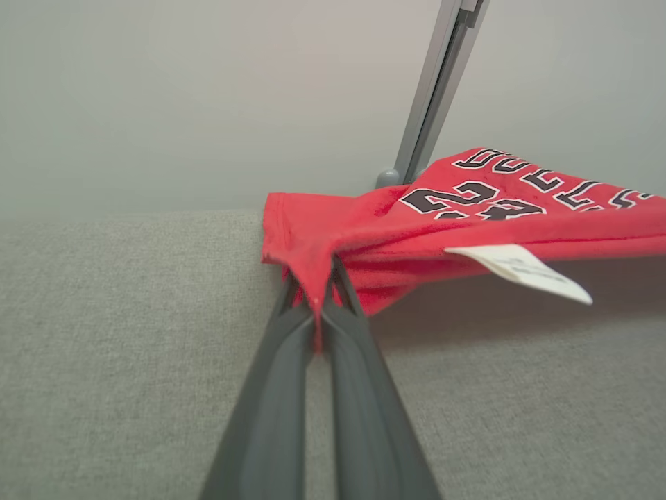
the grey metal post located at <438, 77> range from camera: 19.9 inches
point <603, 361> range from camera: 8.0 inches
point <1, 450> range from camera: 5.3 inches
point <47, 287> range from camera: 7.9 inches
point <560, 97> range from camera: 21.5 inches
point <619, 167> range from camera: 26.4 inches
